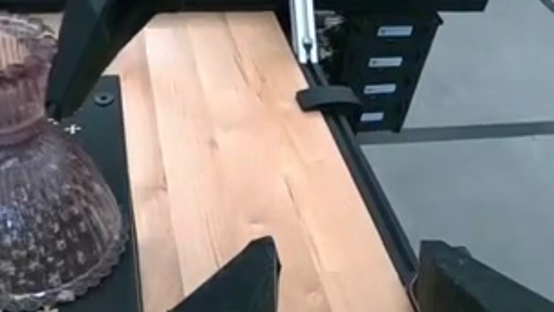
Could you estimate how far the ribbed holder at column 8, row 163 is from the camera?
=> It's about 19.6 cm away.
If I'm looking through this camera, how far away is the spot at pixel column 183, row 176?
=> I'd estimate 46.7 cm.
How far back from the lens is the spot at pixel column 198, row 46?
=> Around 61.0 cm.
Tell me the distance from the viewpoint to the spot at pixel column 479, row 143.
=> Looks like 187.5 cm.
Distance between the ribbed holder at column 8, row 163 and the spot at pixel column 19, row 181 please
=> Approximately 0.7 cm.
Which one's further back, the spot at pixel column 445, row 126 or the spot at pixel column 2, row 130?
=> Looks like the spot at pixel column 445, row 126.
Under 30 cm from the camera, the spot at pixel column 368, row 201? True or false?
=> false
